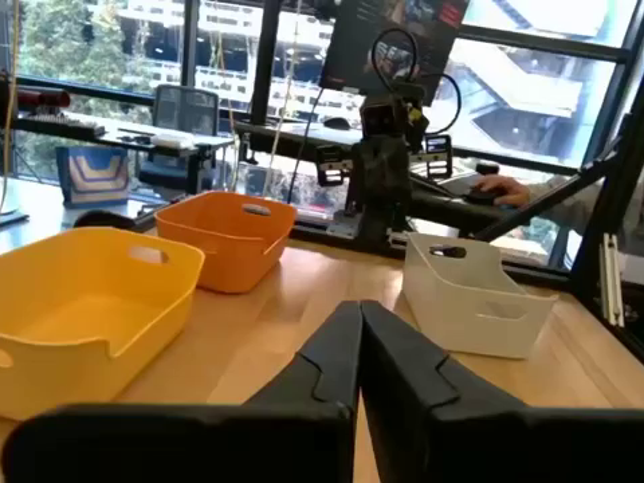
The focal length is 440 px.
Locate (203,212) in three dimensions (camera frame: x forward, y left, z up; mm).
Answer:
(651, 178, 43)

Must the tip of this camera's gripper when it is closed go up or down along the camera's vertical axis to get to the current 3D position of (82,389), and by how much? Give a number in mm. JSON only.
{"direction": "down", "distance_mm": 78}

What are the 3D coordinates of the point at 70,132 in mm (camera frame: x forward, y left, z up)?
(2014, 1178, 511)

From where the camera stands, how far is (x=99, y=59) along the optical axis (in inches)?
126.25

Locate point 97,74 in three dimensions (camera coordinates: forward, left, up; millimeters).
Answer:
(3245, 1692, 1256)

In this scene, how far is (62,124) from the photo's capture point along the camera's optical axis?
79.18 inches

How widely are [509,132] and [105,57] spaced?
2.93m

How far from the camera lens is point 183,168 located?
2695 mm

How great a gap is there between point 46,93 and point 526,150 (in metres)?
2.93

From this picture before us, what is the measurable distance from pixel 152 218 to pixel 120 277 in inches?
10.24

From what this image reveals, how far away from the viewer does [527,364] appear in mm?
480

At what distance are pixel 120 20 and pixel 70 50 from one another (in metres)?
0.45

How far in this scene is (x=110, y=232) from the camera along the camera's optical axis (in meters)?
0.45

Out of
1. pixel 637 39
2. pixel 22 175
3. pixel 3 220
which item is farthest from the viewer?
pixel 22 175

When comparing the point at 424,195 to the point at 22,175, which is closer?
the point at 424,195

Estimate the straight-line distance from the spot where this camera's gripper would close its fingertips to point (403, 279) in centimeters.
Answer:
52.6

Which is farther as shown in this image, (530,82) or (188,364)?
(530,82)

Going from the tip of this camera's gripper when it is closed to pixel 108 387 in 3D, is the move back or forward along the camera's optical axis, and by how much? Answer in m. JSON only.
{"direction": "forward", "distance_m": 0.193}

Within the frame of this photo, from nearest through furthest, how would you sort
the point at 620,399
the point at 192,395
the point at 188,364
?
the point at 192,395
the point at 188,364
the point at 620,399

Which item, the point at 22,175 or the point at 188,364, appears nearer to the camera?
the point at 188,364

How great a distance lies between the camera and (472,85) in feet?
9.23

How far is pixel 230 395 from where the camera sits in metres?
0.35

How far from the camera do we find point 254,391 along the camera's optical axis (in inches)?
14.33

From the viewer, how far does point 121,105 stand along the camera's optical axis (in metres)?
3.29

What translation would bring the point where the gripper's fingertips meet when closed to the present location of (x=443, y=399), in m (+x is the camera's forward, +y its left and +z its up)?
(-0.049, -0.008, -0.002)

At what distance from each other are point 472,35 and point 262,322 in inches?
109.35

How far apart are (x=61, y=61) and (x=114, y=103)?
1.597ft
